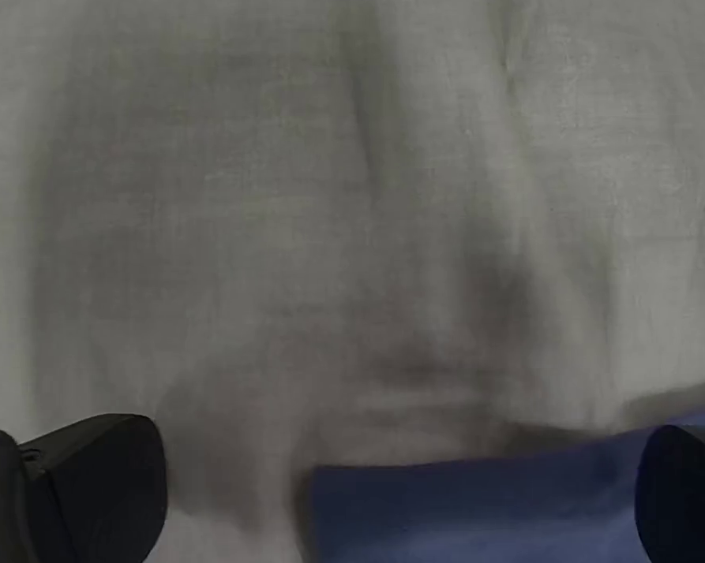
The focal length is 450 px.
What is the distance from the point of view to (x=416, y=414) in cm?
10.4

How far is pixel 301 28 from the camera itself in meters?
0.111

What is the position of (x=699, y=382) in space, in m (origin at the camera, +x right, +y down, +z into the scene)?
(0.104, 0.036, 0.108)

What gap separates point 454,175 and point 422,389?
5.4 cm

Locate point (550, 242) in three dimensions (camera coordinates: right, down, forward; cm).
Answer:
(5.2, -0.9, 10.9)

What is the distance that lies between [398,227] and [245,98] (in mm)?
52

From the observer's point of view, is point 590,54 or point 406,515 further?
point 590,54

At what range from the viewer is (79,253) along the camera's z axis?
103 mm

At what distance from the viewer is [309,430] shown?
10.2 cm

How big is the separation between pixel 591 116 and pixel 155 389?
141 millimetres

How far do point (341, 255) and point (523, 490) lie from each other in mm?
73

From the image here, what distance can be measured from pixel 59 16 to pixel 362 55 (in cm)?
10.2

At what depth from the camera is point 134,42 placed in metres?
0.109

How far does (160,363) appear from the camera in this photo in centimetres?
10.2

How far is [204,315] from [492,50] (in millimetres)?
107

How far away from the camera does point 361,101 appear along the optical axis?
11.0cm

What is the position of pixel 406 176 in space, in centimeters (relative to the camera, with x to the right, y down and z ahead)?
(1.3, -2.6, 10.9)

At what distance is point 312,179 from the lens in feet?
0.353

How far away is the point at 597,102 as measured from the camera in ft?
0.376
